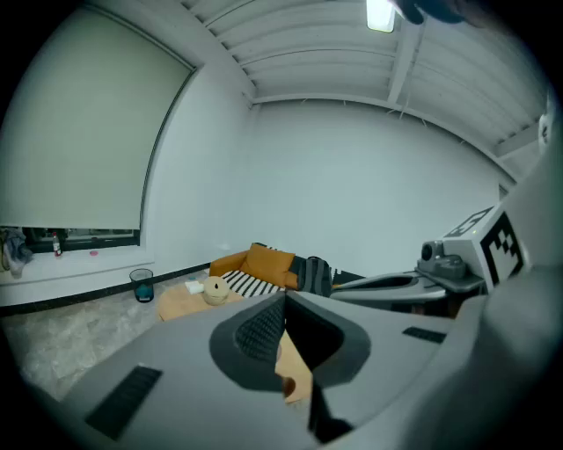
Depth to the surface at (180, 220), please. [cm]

129.9 centimetres

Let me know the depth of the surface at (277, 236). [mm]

1591 millimetres

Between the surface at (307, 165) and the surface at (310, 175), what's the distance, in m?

0.130 metres

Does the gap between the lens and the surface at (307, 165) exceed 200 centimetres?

No

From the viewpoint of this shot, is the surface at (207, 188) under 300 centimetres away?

Yes

